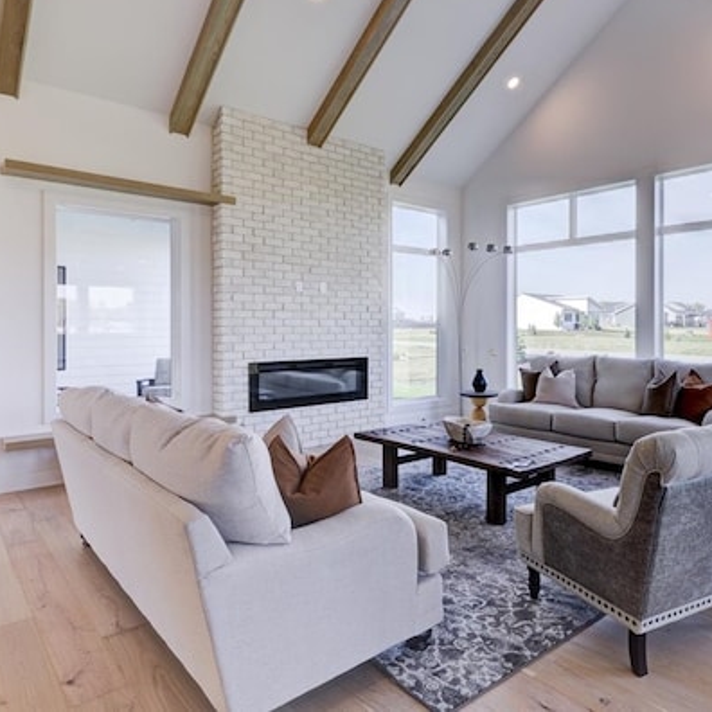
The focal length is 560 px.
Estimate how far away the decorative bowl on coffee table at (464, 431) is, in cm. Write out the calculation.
Edge pixels: (442, 422), (491, 431)
Physical size ≈ 35.5 cm
Size in pixels = √((491 - 442)² + (431 - 422)²) = 50 px
Distance from the camera = focal length × physical size / size in pixels = 560 × 35.5 / 50 = 397.6 cm
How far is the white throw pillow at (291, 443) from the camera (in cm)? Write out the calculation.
Edge pixels: (265, 432), (307, 462)
Physical size ≈ 21.4 cm
Size in pixels = √((307 - 265)² + (462 - 432)²) = 52 px
Distance from the camera = focal length × physical size / size in pixels = 560 × 21.4 / 52 = 230.5 cm
